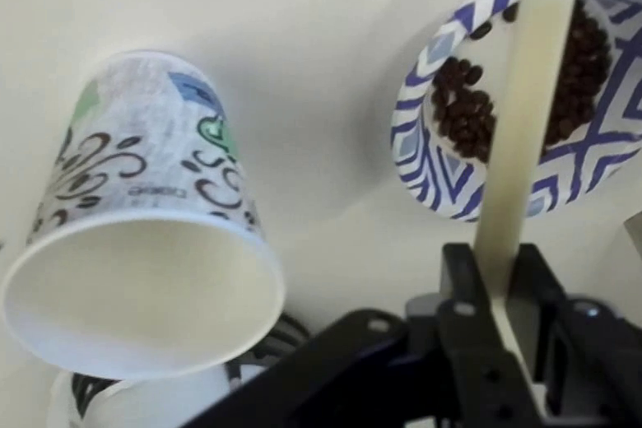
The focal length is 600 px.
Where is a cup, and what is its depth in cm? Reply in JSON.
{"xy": [141, 295], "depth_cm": 23.8}
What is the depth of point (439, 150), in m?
0.32
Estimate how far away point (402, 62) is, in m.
0.29
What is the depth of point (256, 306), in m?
0.22
